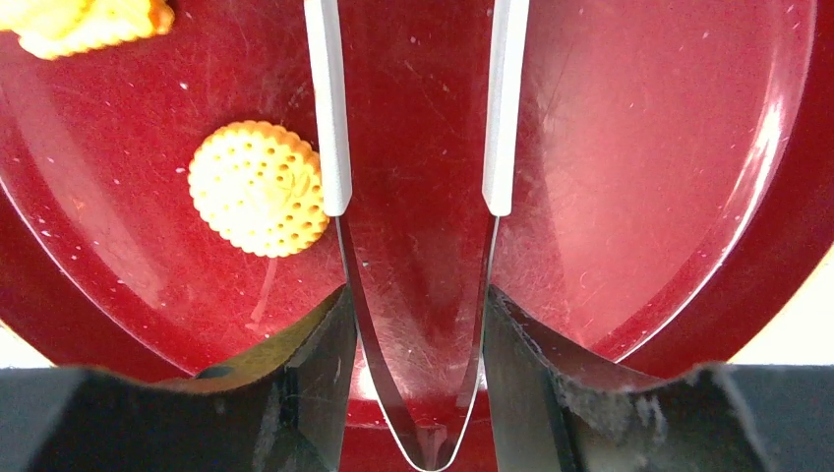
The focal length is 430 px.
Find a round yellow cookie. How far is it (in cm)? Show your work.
Location: (258, 188)
Opposite edges: (245, 121), (266, 255)
Size in pixels = sqrt((266 - 245)**2 + (255 - 121)**2) = 136 px
True size ~ 4.7 cm
Depth = focal length * true size / size in pixels = 430 * 4.7 / 136 = 14.9 cm
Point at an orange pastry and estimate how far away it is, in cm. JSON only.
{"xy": [89, 24], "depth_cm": 11.7}
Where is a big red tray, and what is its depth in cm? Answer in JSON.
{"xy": [640, 147], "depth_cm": 14.5}
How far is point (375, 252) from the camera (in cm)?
16.5
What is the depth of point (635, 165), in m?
0.15
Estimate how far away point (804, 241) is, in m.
0.14
